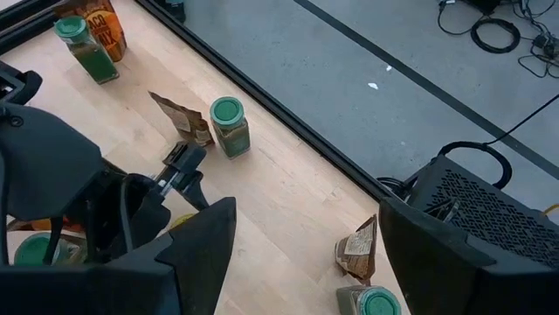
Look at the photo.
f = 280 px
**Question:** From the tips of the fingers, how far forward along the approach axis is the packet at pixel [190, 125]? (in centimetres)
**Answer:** 30.3 centimeters

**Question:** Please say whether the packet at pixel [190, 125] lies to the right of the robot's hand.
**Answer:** no

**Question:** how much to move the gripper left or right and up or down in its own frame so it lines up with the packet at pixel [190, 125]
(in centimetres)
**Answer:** left by 14.1 centimeters, then down by 4.4 centimeters

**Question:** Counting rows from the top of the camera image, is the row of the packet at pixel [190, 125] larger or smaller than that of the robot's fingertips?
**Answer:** smaller

